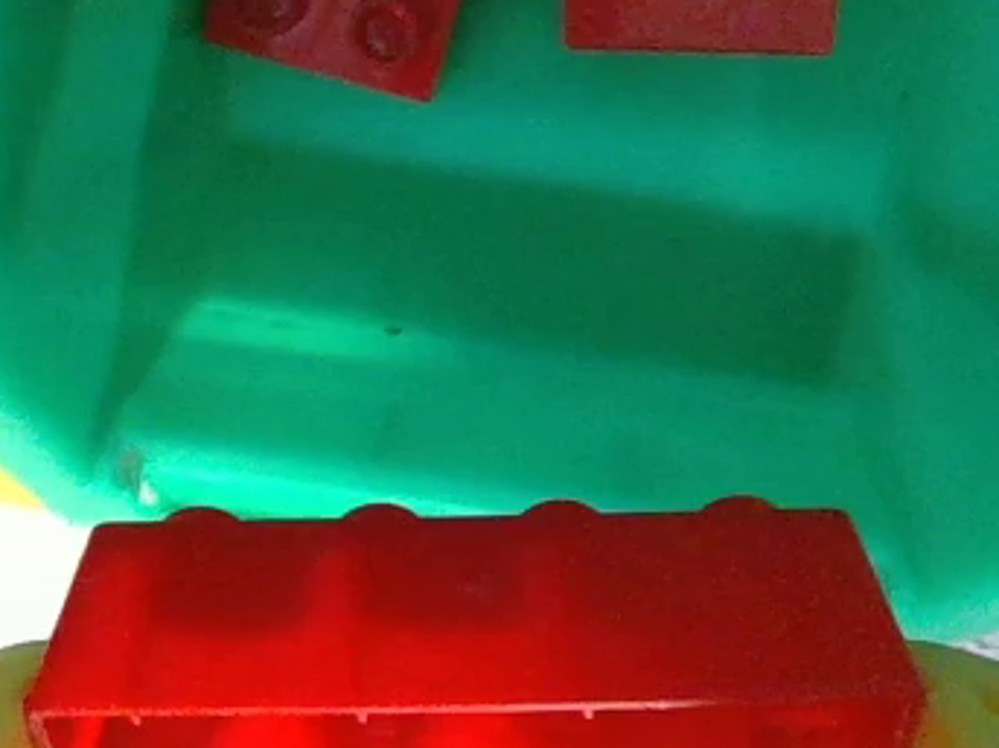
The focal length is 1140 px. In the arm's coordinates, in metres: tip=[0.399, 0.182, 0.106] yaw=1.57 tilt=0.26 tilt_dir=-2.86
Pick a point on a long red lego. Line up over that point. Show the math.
Long red lego: pixel (432, 699)
Spot straight below the gripper: (481, 711)
Gap right in the picture ≈ -0.003 m
Gap up in the picture ≈ 0.009 m
Picture right, in the arm's axes = (cos(yaw), sin(yaw)) = (cos(1.57), sin(1.57)) = (0.001, 1.000)
Picture up, in the arm's axes = (-sin(yaw), cos(yaw)) = (-1.000, 0.001)
Move = gap right × picture right + gap up × picture up = -0.003 × (0.001, 1.000) + 0.009 × (-1.000, 0.001) = (-0.009, -0.003) m
Target = tip + move = (0.399, 0.182) + (-0.009, -0.003) = (0.390, 0.179) m
Length of the move = √((-0.009)² + (-0.003)²) = 0.009 m
Lined up to begin with (within 0.02 m)? 0.009 < 0.02, so yes
